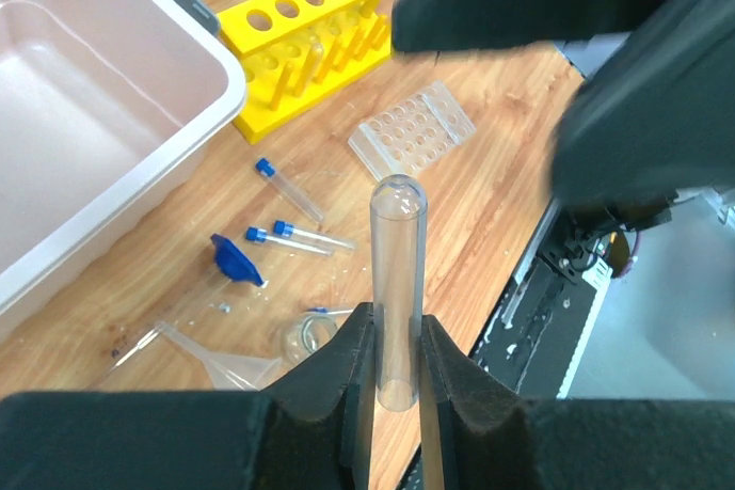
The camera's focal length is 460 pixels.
1. To blur out the part of the pink bin at pixel [67, 107] for privacy, which half of the image can stay sharp, left or right?
Right
2. To protect a centred gripper from the pink bin at pixel [67, 107], on which side should a bumper pad go, right or left?
Left
